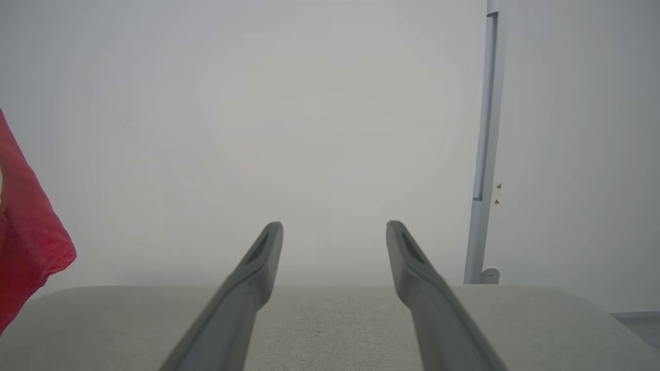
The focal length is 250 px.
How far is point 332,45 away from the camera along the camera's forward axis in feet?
1.595

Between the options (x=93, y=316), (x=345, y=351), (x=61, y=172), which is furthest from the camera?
(x=61, y=172)

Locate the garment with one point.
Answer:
(26, 242)

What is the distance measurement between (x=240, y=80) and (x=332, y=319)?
1.548 feet

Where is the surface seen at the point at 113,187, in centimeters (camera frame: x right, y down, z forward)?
(-51.5, 0.8, 59.6)

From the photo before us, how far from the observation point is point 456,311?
0.214ft

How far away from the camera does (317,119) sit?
523 mm

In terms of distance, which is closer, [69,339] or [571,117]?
[69,339]

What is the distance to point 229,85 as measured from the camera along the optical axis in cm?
51.7

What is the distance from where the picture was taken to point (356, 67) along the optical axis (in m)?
0.493

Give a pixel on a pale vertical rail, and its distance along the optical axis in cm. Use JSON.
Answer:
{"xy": [485, 155], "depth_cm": 55.0}

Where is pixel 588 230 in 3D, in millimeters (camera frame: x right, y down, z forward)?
(621, 111, 578)

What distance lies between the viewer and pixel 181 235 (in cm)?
61.6

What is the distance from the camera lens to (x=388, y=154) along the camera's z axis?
532mm

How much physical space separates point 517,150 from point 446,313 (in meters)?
0.623

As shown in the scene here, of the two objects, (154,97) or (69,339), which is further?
(154,97)

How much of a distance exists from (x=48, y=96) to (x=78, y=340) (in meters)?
0.539

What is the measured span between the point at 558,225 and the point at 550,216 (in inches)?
1.27

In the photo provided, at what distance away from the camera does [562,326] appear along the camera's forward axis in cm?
33.8
